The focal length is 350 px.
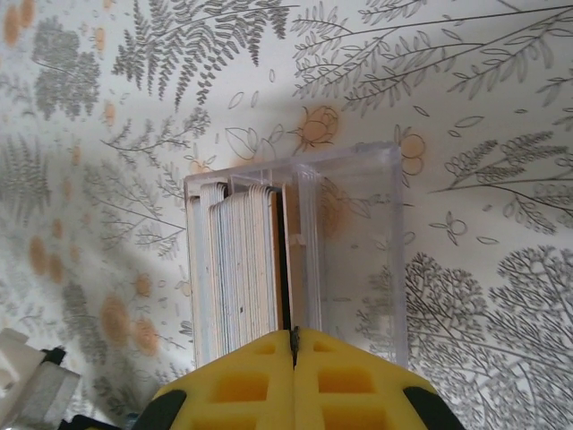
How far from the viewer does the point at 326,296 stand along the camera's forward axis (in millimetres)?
167

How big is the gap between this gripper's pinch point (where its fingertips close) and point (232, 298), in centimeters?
3.2

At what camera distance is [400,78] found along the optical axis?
0.14 metres

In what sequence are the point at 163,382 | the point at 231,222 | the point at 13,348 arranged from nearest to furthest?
the point at 231,222 < the point at 13,348 < the point at 163,382

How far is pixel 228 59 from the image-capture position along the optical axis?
0.19 meters

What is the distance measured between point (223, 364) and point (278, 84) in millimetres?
142

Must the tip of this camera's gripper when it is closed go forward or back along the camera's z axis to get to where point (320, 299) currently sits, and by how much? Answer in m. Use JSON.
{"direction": "forward", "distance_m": 0.068}

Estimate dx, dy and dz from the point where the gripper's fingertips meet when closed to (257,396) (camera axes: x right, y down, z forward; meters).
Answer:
(-0.008, 0.002, -0.022)

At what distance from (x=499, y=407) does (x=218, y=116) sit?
0.19 meters

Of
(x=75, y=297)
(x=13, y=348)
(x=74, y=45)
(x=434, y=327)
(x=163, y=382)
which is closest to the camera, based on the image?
(x=434, y=327)

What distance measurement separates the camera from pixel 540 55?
0.381 ft

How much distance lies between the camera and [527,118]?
11.9 centimetres

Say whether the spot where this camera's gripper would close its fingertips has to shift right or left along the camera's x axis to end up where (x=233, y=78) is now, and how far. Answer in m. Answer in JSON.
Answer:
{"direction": "left", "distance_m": 0.032}

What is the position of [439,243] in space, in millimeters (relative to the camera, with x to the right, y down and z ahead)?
(59, 11, 138)

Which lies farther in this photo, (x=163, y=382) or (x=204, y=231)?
(x=163, y=382)

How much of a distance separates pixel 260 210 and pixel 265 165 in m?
0.08

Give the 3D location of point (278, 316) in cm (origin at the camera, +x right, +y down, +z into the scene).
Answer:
(-0.3, 3.1, 10.7)

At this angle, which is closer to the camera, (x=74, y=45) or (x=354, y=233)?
(x=354, y=233)

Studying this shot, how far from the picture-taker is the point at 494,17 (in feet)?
0.40

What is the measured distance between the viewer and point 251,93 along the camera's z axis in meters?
0.19

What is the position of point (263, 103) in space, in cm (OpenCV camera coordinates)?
(-1.3, -5.8, 18.2)

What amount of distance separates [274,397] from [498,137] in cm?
11.7

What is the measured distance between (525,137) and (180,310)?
8.25 inches

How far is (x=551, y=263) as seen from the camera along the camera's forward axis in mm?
118

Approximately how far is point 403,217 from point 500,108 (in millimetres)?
52

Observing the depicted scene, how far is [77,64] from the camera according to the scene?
0.29 m

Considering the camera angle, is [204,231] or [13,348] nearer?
[204,231]
